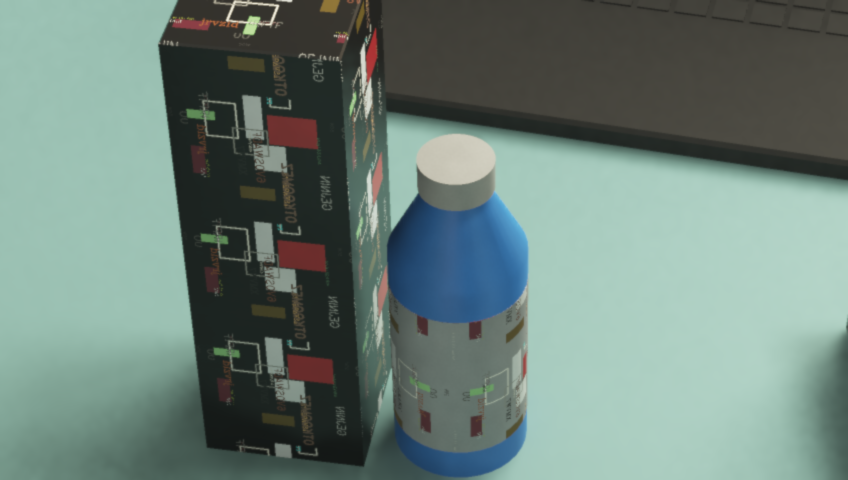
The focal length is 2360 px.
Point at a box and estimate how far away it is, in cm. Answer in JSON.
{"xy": [283, 218], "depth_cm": 89.1}
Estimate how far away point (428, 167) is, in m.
0.890
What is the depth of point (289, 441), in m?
0.973
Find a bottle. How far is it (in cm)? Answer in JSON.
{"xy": [458, 315], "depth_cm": 91.0}
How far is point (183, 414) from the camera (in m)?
1.001
